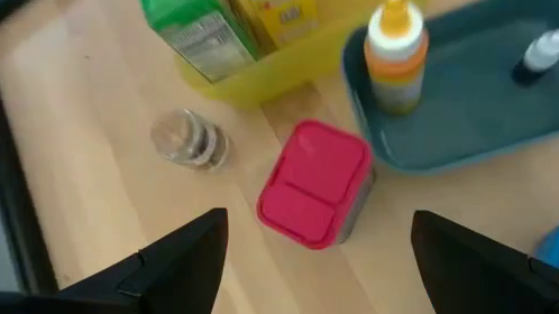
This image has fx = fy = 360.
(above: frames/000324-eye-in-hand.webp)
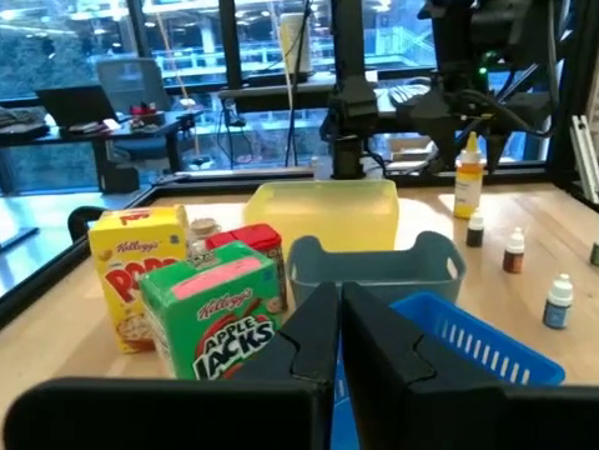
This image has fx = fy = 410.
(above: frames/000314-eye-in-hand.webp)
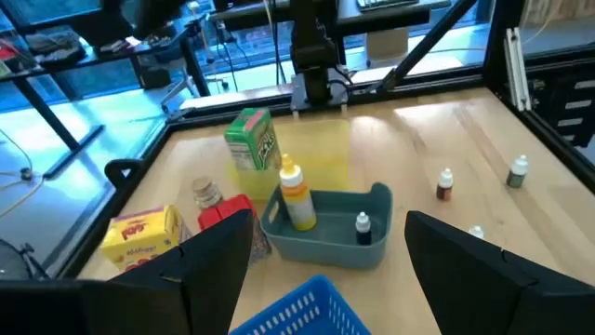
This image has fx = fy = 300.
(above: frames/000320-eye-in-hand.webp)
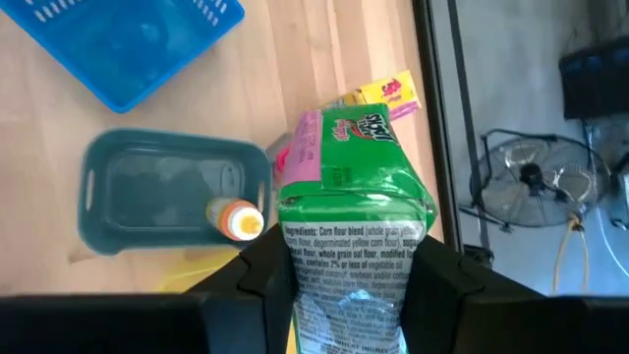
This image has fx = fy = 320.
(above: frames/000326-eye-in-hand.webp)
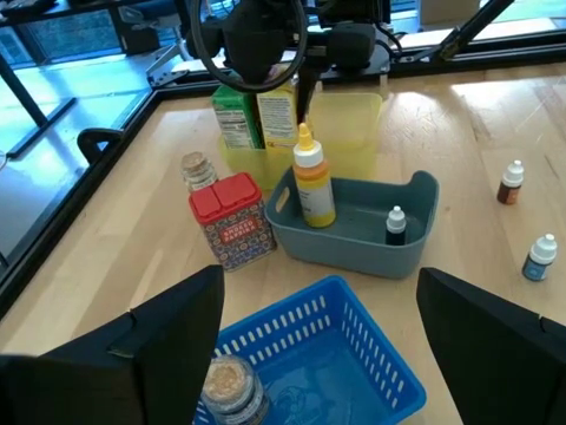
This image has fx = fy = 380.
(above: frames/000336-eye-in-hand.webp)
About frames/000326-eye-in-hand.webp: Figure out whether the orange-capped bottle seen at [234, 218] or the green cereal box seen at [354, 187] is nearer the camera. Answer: green cereal box
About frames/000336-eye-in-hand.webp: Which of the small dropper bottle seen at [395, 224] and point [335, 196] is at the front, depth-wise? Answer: small dropper bottle seen at [395, 224]
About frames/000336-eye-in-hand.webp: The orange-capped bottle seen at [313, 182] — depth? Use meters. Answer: 0.376
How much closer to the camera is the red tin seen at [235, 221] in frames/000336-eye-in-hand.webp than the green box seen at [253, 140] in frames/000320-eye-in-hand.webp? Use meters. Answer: 0.070
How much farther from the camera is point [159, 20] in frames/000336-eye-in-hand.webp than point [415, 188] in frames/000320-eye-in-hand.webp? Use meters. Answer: 2.248
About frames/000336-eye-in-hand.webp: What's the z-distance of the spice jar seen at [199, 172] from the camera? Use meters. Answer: 0.457
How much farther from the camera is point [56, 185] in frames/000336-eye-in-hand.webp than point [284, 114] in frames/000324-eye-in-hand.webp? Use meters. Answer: 1.883
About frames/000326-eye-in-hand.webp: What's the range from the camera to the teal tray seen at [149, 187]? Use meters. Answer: 0.315
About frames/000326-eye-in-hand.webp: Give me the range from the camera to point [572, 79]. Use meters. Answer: 2.253
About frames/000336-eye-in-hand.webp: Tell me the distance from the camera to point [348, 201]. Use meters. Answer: 0.426
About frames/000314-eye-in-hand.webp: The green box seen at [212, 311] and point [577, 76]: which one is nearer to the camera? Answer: green box seen at [212, 311]
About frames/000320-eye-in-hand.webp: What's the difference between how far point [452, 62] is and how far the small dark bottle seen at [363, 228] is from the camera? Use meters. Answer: 0.327
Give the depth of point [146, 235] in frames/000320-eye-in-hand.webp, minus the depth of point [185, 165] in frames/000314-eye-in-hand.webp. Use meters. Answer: -2.112
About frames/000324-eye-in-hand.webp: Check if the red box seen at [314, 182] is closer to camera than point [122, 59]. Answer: yes
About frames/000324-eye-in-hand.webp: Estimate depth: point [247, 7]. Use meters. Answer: 0.249
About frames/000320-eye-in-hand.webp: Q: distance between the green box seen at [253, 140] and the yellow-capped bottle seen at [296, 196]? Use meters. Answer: 0.111
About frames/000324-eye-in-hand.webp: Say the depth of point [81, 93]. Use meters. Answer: 0.364
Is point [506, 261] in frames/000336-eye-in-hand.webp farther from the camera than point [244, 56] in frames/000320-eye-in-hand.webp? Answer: no
